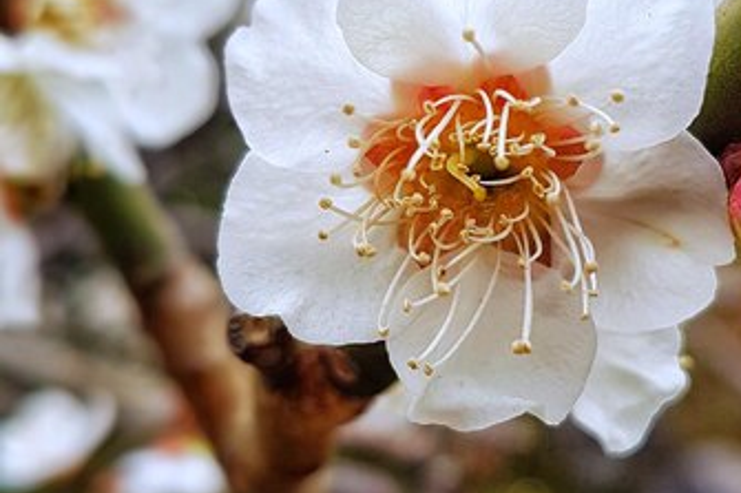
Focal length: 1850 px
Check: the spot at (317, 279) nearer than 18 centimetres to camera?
yes

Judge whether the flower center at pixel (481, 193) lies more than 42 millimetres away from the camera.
yes

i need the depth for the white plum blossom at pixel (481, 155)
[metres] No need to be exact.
0.09 metres from the camera.

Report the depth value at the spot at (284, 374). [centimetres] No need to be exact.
It's roughly 9 centimetres from the lens.

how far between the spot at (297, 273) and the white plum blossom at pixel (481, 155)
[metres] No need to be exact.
I get 0.01 metres.

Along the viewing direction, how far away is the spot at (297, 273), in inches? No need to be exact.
It's 4 inches away.

